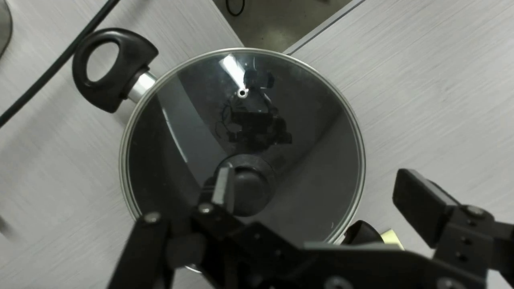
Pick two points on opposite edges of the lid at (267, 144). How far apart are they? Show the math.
True span ~ 23.2 cm
Endpoints: (129, 120), (363, 162)
Span in pixels = sqrt((363 - 129)**2 + (162 - 120)**2) = 238 px
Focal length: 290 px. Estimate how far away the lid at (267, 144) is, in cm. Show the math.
Distance from the camera = focal length * true span / span in pixels = 290 * 23.2 / 238 = 28.3 cm
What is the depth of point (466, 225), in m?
0.107
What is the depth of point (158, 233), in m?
0.100
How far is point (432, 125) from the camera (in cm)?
40.2
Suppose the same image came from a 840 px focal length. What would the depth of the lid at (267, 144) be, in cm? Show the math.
Distance from the camera = focal length * true span / span in pixels = 840 * 23.2 / 238 = 81.9 cm
